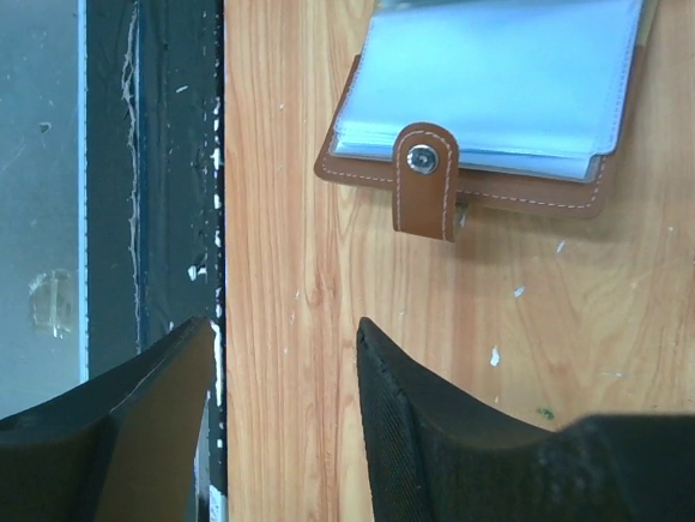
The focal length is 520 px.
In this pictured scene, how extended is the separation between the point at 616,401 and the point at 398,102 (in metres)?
0.130

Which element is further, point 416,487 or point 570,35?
point 570,35

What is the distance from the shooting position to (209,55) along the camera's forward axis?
276 millimetres

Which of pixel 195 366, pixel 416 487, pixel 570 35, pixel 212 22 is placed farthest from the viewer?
pixel 212 22

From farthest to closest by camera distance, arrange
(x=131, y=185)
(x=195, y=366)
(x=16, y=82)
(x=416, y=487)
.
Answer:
(x=16, y=82), (x=131, y=185), (x=195, y=366), (x=416, y=487)

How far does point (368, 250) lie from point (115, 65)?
0.695 feet

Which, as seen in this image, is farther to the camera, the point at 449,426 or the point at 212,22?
the point at 212,22

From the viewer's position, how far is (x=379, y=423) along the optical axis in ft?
0.328

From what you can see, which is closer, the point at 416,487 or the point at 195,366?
the point at 416,487

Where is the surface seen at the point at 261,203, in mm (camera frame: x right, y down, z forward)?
(-43, -29, 256)

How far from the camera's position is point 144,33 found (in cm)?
30.1

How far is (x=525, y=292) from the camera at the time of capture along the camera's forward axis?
19.4 cm

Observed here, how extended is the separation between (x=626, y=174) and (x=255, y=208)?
16.0 centimetres

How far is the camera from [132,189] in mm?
300

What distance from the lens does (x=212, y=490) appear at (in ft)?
0.895

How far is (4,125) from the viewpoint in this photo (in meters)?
0.384

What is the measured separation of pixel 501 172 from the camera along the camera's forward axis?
0.175 metres

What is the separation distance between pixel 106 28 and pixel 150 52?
47mm

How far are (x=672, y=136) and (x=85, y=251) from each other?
1.045ft

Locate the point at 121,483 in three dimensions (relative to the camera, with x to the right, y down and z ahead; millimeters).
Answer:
(-34, 33, 74)

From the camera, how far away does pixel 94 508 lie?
0.210 feet

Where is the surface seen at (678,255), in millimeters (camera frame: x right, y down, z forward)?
(104, -2, 172)

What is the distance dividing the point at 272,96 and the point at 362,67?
6.2cm
